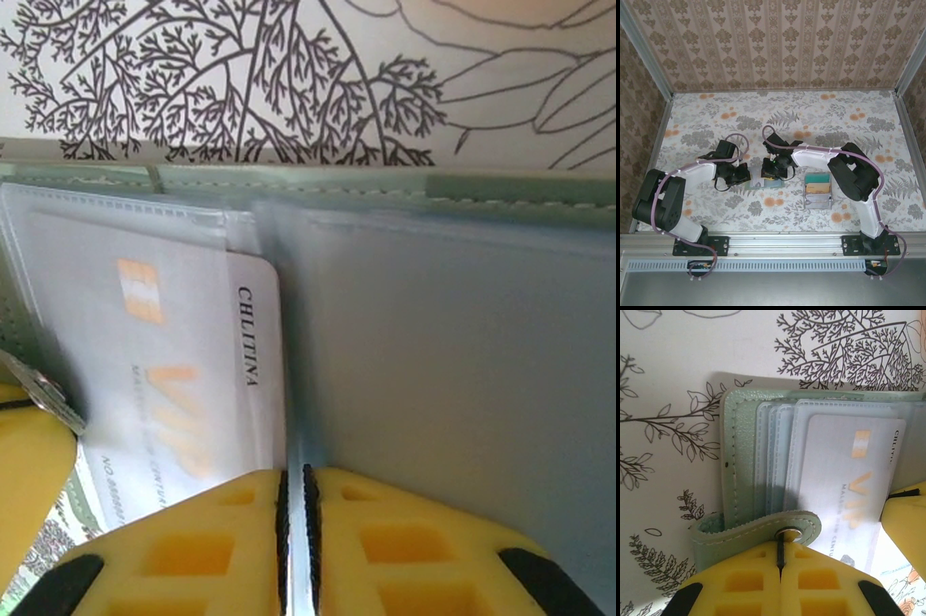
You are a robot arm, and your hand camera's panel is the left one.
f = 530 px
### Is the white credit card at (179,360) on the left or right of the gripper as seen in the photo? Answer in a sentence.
To bring the tool in line with the white credit card at (179,360), nudge it left.

